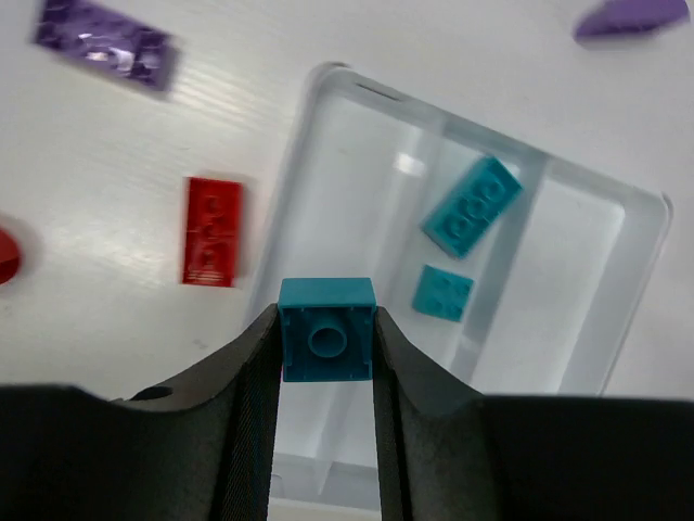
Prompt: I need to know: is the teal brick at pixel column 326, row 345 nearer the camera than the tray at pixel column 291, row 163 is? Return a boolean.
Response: True

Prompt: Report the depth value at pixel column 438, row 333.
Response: Depth: 31.1 cm.

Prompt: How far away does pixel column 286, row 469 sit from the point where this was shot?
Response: Close to 29.6 cm.

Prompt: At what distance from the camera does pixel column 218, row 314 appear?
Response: Around 28.0 cm.

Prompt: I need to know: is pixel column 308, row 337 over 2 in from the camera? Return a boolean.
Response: True

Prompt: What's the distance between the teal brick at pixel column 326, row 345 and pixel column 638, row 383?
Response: They're about 35.1 cm apart.

